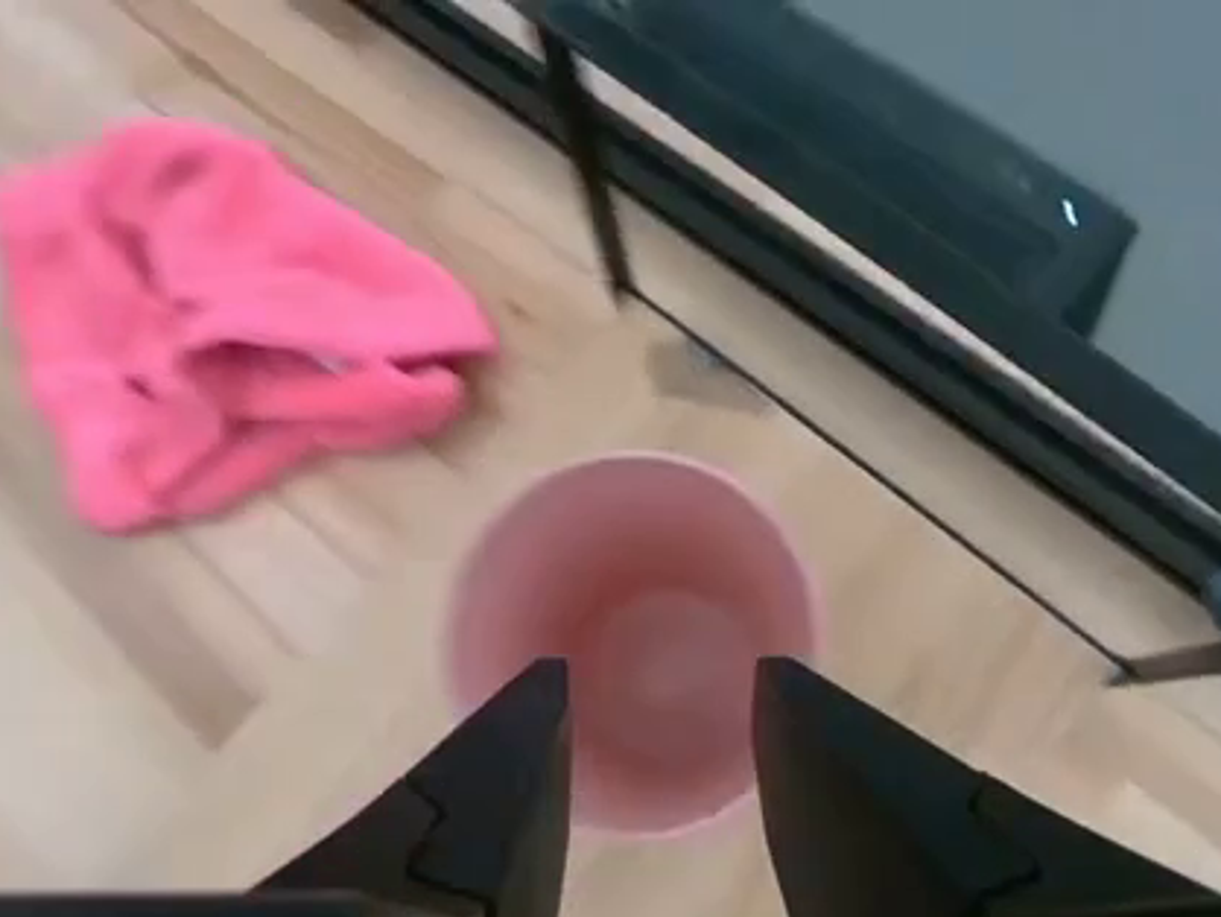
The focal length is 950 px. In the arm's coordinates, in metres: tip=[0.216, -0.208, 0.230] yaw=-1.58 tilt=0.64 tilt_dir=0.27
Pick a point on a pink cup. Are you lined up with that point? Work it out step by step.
Pink cup: at (635, 573)
Spot straight below the gripper: (748, 747)
Offset right in the picture ≈ -0.028 m
Offset up in the picture ≈ 0.048 m
Picture right, in the arm's axes = (cos(yaw), sin(yaw)) = (cos(-1.58), sin(-1.58)) = (-0.009, -1.000)
Picture up, in the arm's axes = (-sin(yaw), cos(yaw)) = (1.000, -0.009)
Move = offset right × picture right + offset up × picture up = -0.028 × (-0.009, -1.000) + 0.048 × (1.000, -0.009) = (0.048, 0.028) m
Goal = tip + move = (0.216, -0.208) + (0.048, 0.028) = (0.264, -0.180) m
Distance to move = √(0.048² + 0.028²) = 0.056 m
Lined up (within 0.02 m)? 0.056 ≥ 0.02, so no
